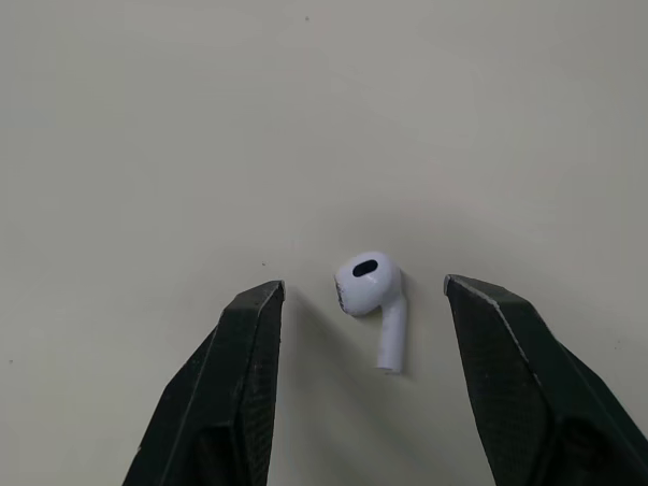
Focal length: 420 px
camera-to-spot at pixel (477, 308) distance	84 mm
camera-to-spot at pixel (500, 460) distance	72 mm
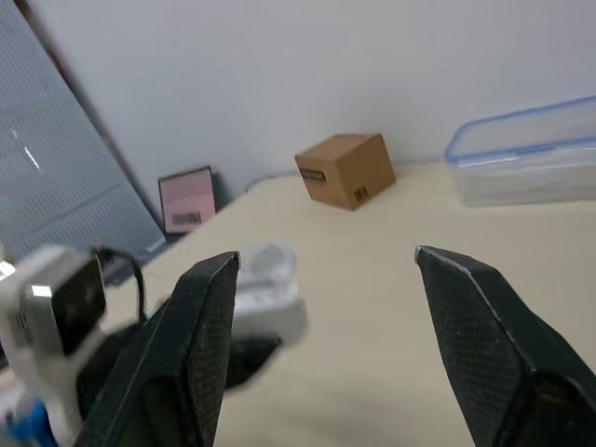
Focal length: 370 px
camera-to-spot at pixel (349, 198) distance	619 mm
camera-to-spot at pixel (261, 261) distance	207 mm
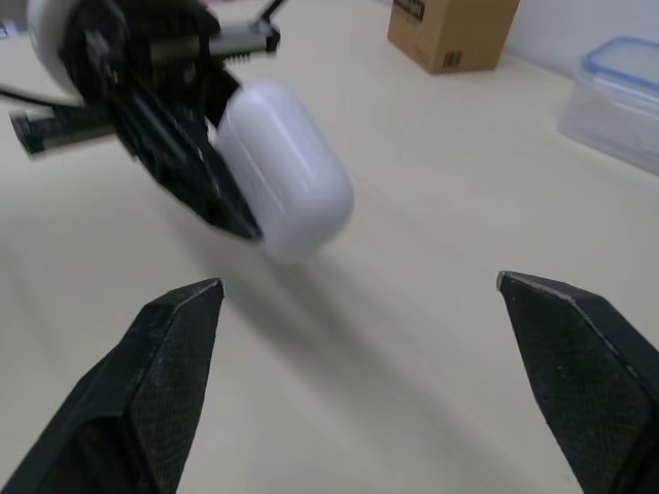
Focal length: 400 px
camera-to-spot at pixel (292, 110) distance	126 mm
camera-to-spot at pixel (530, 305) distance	88 mm
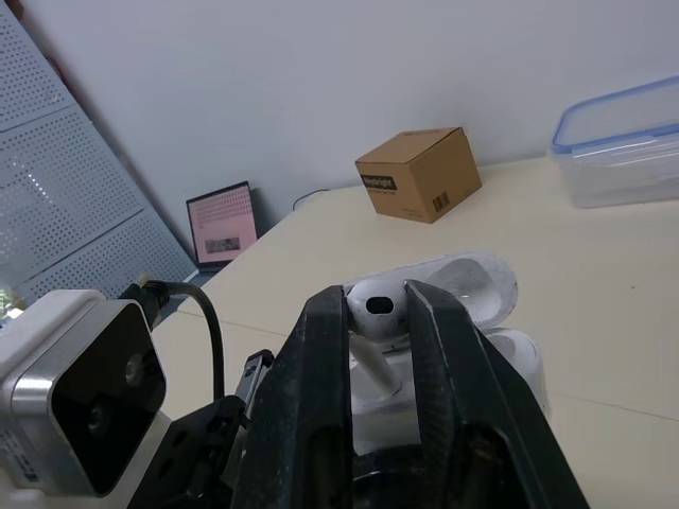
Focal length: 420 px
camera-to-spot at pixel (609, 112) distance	489 mm
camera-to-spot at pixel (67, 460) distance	101 mm
